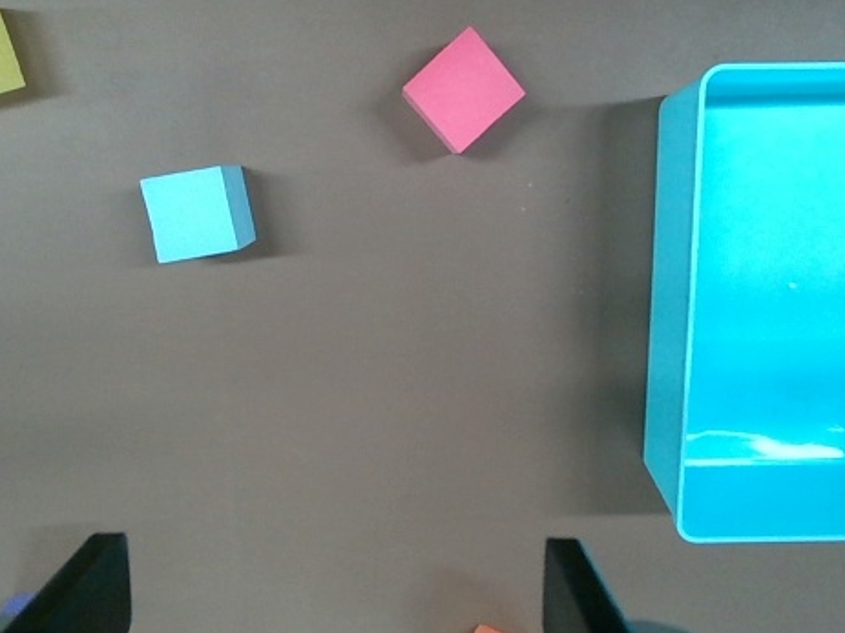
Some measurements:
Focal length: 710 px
The blue block at (199, 210) - right of the hand or not? Return a boolean.
False

How far forward of the tool tip is the blue block at (199, 210), along the tool axis?
Around 328 millimeters

How far vertically does the blue block at (199, 210) sit from the gripper's forward line, in the gripper's own frame?
81 millimeters up

